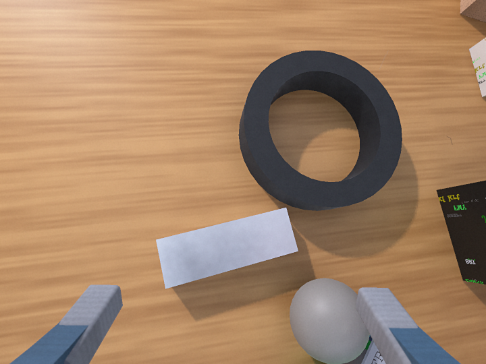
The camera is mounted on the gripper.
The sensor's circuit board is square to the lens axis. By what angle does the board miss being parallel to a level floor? About 14 deg
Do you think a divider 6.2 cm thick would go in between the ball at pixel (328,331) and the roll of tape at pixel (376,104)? No
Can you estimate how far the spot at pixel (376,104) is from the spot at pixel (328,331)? About 14.3 cm
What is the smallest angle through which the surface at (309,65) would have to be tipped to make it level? About 0 deg
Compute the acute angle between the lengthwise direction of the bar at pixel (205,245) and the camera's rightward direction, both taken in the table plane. About 14 deg
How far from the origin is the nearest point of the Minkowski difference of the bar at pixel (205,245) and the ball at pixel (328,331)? About 1.8 cm
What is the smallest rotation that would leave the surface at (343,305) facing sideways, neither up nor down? About 56 deg
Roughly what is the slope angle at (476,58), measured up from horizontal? About 90 deg
